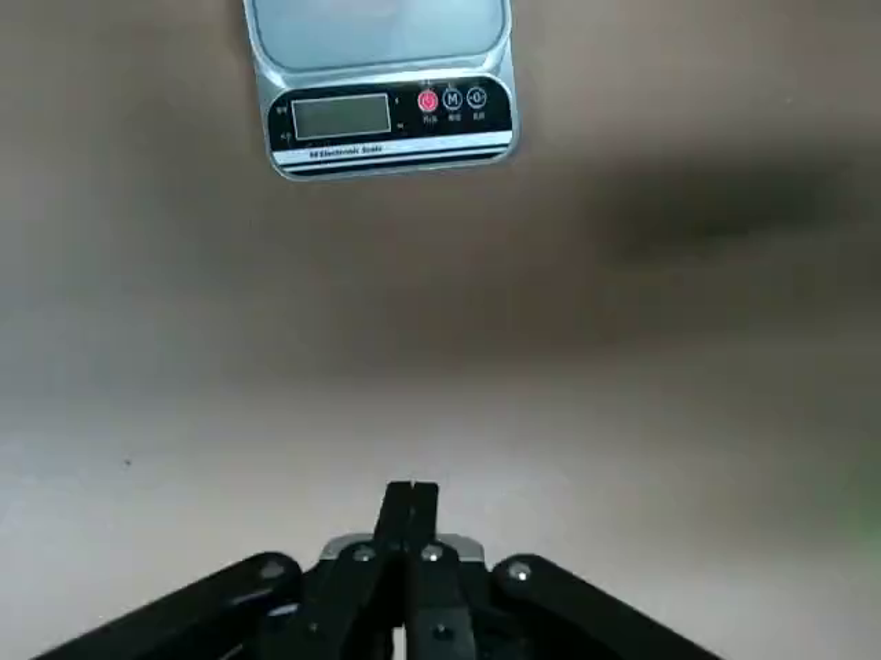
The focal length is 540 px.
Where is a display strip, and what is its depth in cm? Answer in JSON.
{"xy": [342, 117], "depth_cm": 30.4}
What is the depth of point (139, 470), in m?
0.327
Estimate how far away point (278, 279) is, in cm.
32.7
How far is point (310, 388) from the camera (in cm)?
33.5
